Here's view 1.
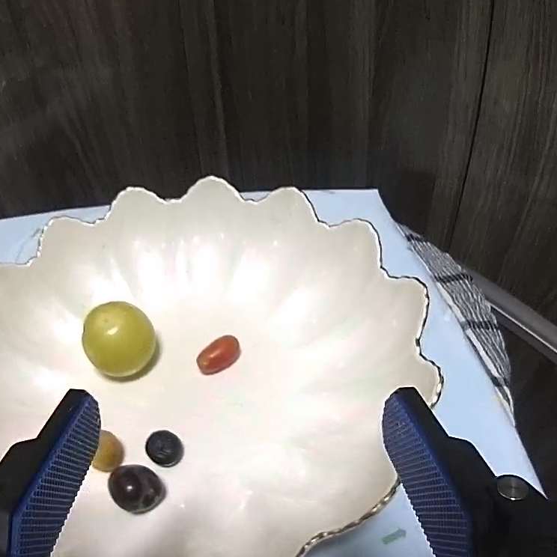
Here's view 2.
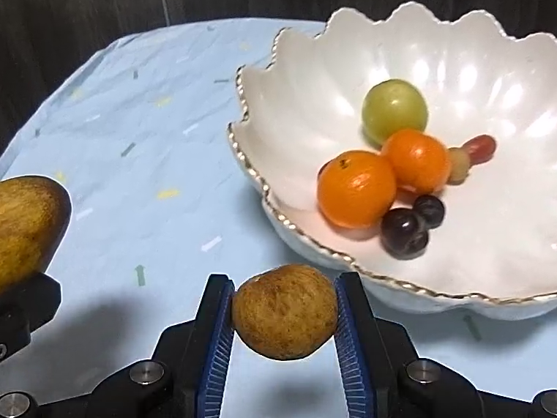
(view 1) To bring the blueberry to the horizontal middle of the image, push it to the right.
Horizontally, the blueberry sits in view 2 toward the right.
